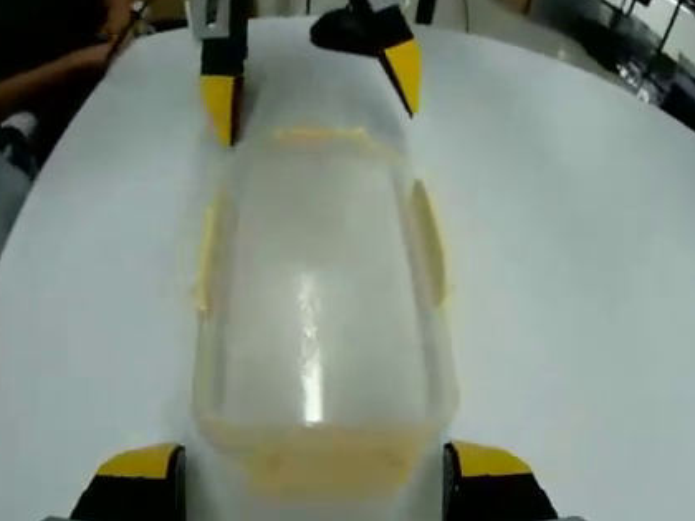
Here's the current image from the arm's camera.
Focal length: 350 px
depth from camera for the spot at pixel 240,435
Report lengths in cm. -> It's about 12.3 centimeters away.
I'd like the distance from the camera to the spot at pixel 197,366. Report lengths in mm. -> The camera is 137 millimeters from the spot at pixel 197,366.
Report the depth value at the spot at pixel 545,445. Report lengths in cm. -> The spot at pixel 545,445 sits about 13.1 centimeters away.
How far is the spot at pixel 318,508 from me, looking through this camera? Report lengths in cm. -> Looks like 11.1 centimeters.
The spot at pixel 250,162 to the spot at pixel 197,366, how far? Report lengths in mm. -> It comes to 126 millimeters.
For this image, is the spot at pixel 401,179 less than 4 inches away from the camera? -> no
